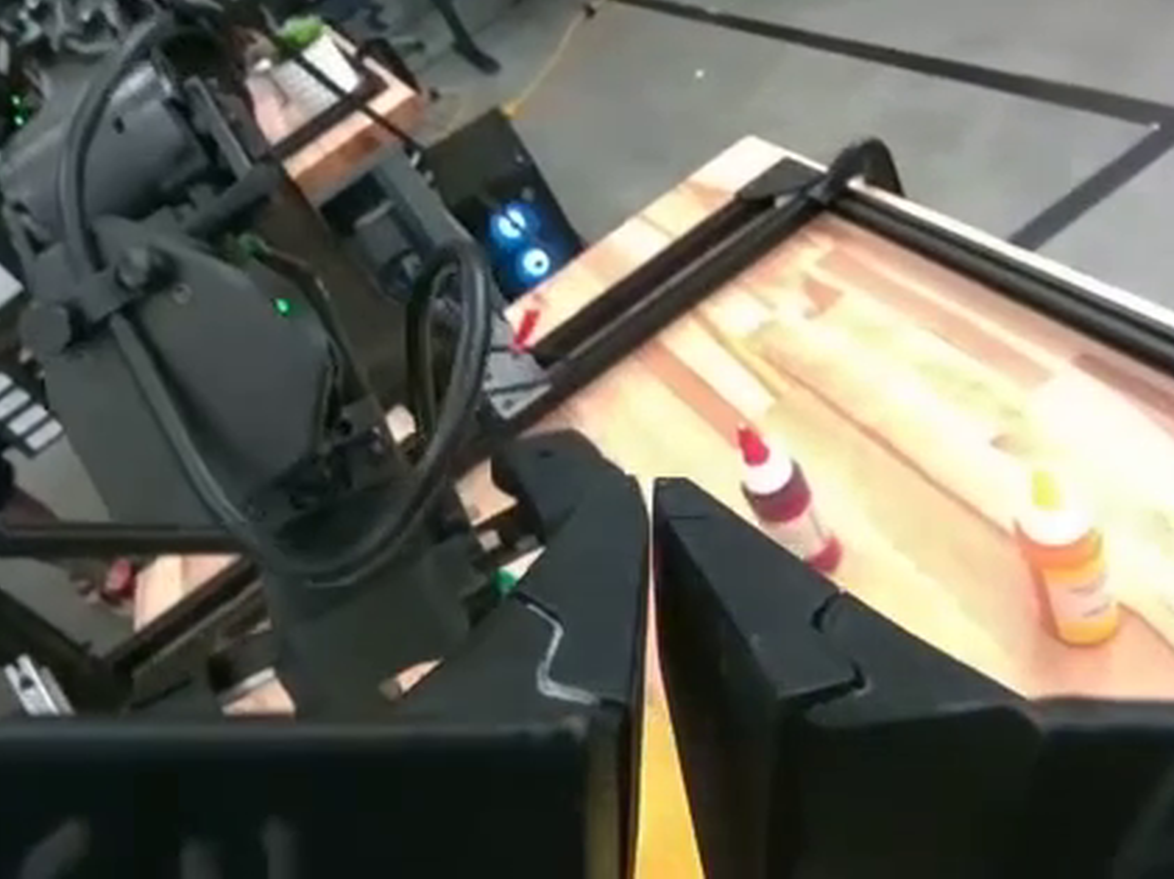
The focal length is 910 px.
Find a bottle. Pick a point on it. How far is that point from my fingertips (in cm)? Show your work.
Where the fingertips would meet: at (662, 524), depth ≈ 10.9 cm
Bottle: at (1055, 528), depth ≈ 38.8 cm
Ahead = object depth − fingertip depth = 38.8 − 10.9 = 27.9 cm
Right of the fingertips ≈ 19.7 cm
Down from the fingertips ≈ 5.0 cm
Straight-line distance = √(ahead² + right² + down²) = √(27.9² + 19.7² + 5.0²) = 34.5 cm
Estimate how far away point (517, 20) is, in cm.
476.6
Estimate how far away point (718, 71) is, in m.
3.169
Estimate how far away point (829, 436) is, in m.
0.607
